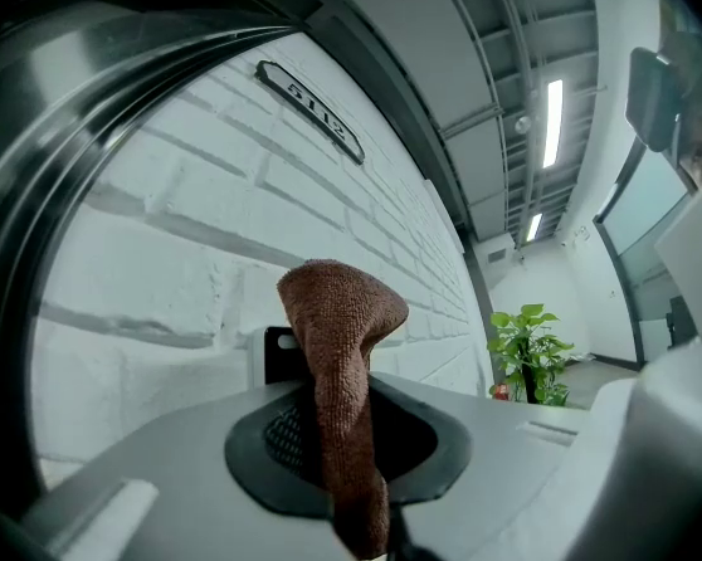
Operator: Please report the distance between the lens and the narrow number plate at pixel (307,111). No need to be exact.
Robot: The depth at the narrow number plate at pixel (307,111) is 9 in.
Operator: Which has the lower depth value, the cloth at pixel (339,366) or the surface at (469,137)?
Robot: Comparing the cloth at pixel (339,366) and the surface at (469,137), the smaller distance from the camera belongs to the cloth at pixel (339,366).
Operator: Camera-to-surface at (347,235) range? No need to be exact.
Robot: The surface at (347,235) has a depth from the camera of 9 in.
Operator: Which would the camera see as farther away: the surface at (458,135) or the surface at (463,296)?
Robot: Of the surface at (458,135) and the surface at (463,296), the more distant from the viewpoint is the surface at (458,135).
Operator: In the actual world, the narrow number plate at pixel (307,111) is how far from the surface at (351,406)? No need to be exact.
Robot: Going straight from the narrow number plate at pixel (307,111) to the surface at (351,406) covers 15 in.
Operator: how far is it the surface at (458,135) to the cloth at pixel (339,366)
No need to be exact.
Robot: The direct distance between the surface at (458,135) and the cloth at pixel (339,366) works out to 83 in.
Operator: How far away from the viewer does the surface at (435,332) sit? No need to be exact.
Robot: The surface at (435,332) is at a depth of 16 in.
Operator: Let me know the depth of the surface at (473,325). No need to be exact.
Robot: Along the camera's viewing axis, the surface at (473,325) is 51 in out.
